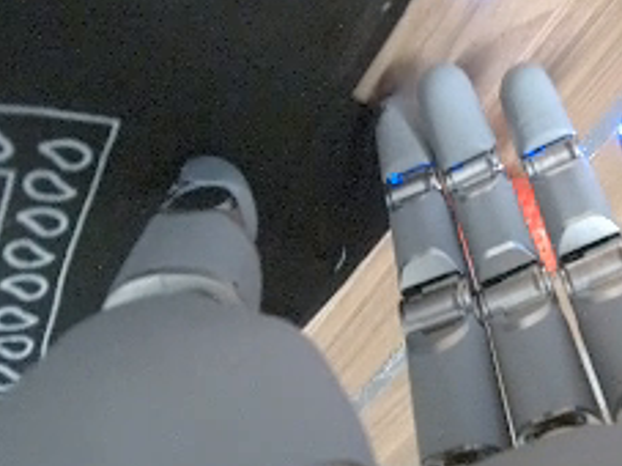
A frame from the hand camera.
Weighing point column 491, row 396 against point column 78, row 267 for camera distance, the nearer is point column 491, row 396.
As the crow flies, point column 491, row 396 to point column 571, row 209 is 41 mm.
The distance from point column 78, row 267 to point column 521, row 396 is 106 mm.
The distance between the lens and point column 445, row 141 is 139 mm.
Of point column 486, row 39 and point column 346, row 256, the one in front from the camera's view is point column 486, row 39.
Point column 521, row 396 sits 105 mm from the camera.
